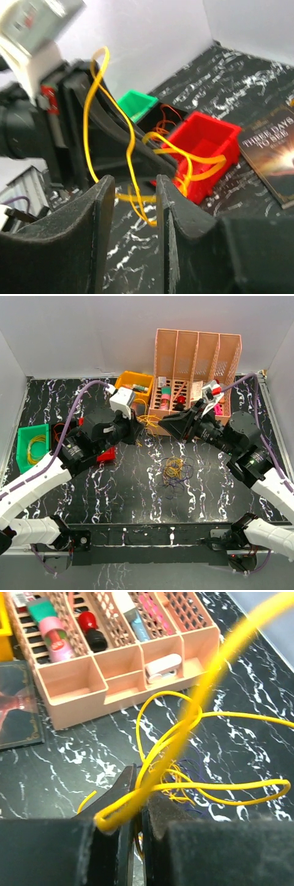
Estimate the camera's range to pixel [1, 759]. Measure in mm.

The camera is 392 mm from pixel [1, 759].

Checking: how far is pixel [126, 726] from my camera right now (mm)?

Estimated at 464 mm.

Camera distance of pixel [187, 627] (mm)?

Close to 562 mm.

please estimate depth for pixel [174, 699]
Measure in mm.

I'd estimate 512 mm.

